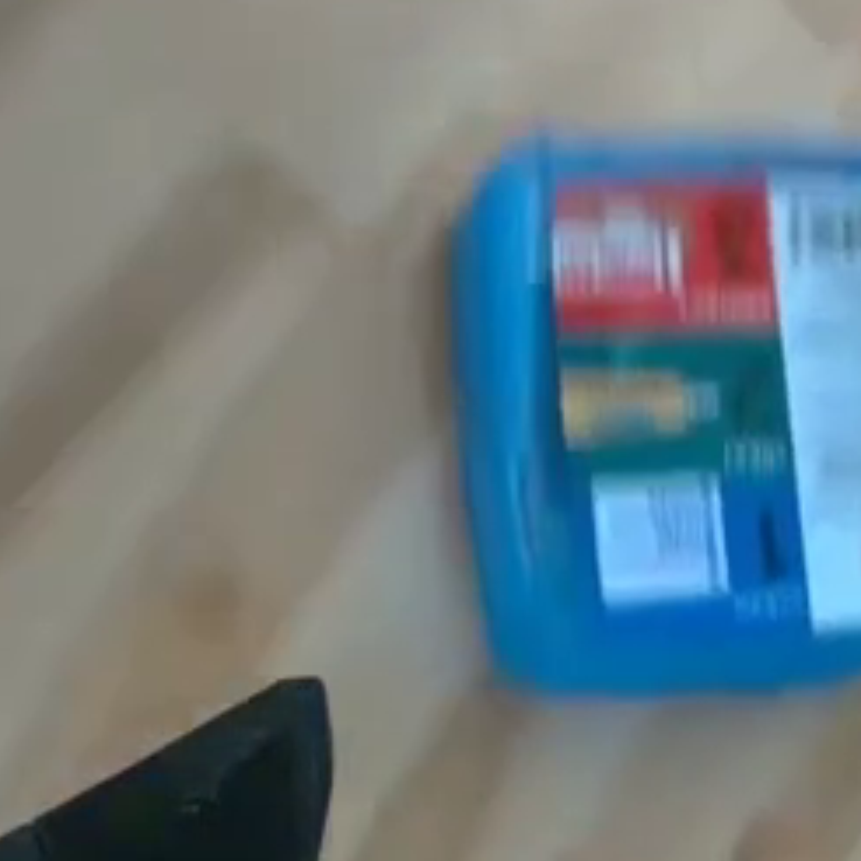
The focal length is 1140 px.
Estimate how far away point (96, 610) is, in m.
0.282
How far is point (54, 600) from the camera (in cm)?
27.9
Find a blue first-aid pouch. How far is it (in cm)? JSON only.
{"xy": [764, 411], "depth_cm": 30.2}
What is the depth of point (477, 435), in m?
0.289
